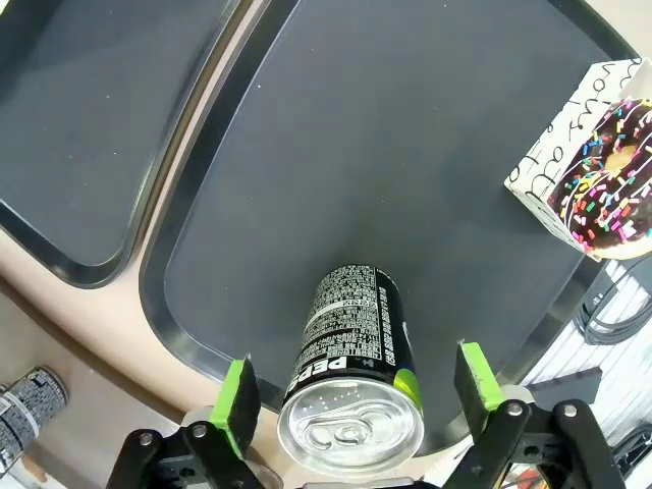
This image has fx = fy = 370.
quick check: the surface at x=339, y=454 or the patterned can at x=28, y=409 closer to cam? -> The surface at x=339, y=454, I think.
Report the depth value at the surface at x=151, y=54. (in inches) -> I'd say 7 in.
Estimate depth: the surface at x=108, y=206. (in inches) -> Somewhere near 9 in.
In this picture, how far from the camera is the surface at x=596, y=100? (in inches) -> About 6 in from the camera.
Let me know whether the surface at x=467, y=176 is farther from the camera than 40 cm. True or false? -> false
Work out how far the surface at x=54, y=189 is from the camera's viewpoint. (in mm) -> 220 mm, roughly.
